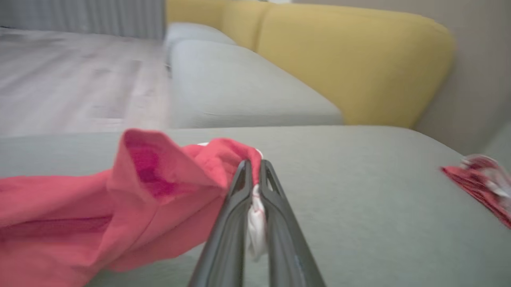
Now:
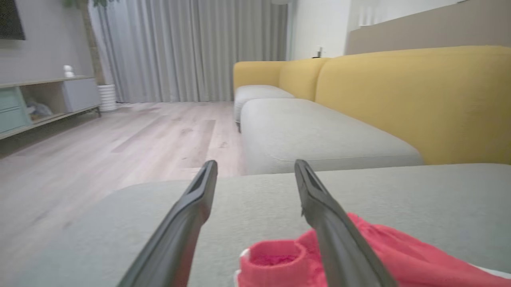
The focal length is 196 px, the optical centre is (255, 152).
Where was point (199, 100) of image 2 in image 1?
[121, 34]
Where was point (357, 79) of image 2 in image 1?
[298, 33]
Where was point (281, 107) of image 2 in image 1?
[217, 53]
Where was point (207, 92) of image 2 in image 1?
[132, 25]
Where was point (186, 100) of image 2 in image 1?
[104, 32]
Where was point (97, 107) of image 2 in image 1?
out of view
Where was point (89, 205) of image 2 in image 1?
out of view
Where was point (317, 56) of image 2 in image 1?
[265, 0]
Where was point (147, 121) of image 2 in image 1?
[46, 55]
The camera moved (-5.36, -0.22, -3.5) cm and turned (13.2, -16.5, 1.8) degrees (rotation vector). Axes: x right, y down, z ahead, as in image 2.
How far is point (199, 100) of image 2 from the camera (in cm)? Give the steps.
Same point in image 1: (121, 34)
Lens distortion: small
Without the rotation = (121, 34) rotated by (-13.2, 16.5, -1.8) degrees = (198, 102)
Disparity in y = 102 - 100 = 2 px, too small to triangulate
Depth by eye ≈ 352.6 cm
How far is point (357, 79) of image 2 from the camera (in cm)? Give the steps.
Same point in image 1: (298, 33)
Lens distortion: small
Without the rotation = (298, 33) rotated by (-13.2, 16.5, -1.8) degrees = (351, 78)
Disparity in x = 351 - 357 = -6 px, too small to triangulate
Depth by eye ≈ 105.4 cm
